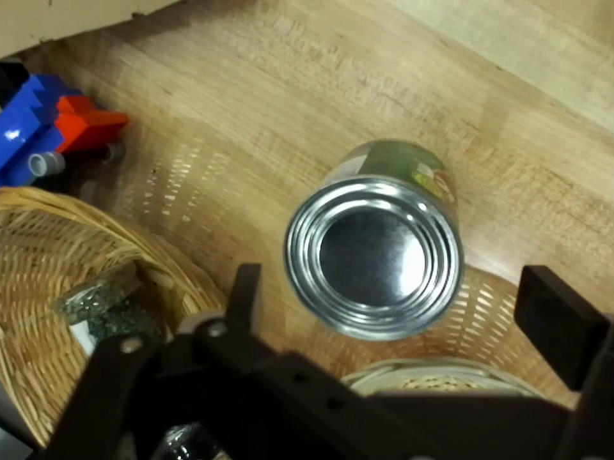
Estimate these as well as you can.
(1) Distance of the spot at pixel (x=444, y=370) from the lens? I need it in cm. No need to be exact.
Solution: ~21cm
(2) Distance of the spot at pixel (x=7, y=303) from the lens? I need it in cm. No need to be exact.
Solution: ~28cm
(3) Distance of the spot at pixel (x=48, y=282) from the lens? I need it in cm. No need to be exact.
Solution: ~29cm
(4) Distance of the spot at pixel (x=340, y=237) from the lens? I need it in cm. No need to be exact.
Solution: ~17cm
